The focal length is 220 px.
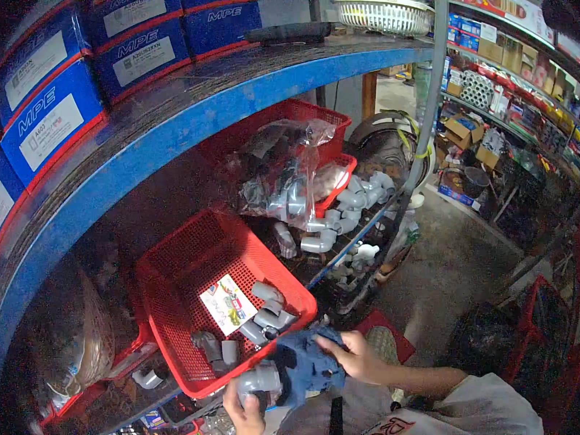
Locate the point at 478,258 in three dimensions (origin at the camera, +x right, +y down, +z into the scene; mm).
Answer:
(1539, 336, 1306)

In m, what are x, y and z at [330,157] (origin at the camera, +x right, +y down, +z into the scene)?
(0.107, -0.162, 0.574)

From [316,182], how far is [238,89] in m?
0.430

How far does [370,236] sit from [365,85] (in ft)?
8.255

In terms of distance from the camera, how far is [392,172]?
0.643m

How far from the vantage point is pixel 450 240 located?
1480 mm

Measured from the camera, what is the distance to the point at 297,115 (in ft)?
1.733

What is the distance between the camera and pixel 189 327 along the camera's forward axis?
0.414 metres

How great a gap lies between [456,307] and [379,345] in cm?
99.5

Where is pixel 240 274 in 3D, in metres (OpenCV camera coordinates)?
(-0.113, 0.131, 0.491)

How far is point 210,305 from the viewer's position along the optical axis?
445 mm

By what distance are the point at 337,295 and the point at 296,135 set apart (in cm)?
60.7

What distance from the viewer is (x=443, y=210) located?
164.5 cm

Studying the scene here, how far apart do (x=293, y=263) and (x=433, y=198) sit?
1805 mm

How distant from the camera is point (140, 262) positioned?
1.456ft

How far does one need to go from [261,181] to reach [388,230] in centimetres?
57.2

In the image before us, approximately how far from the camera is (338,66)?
0.193 meters

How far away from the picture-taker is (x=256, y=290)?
1.518 feet
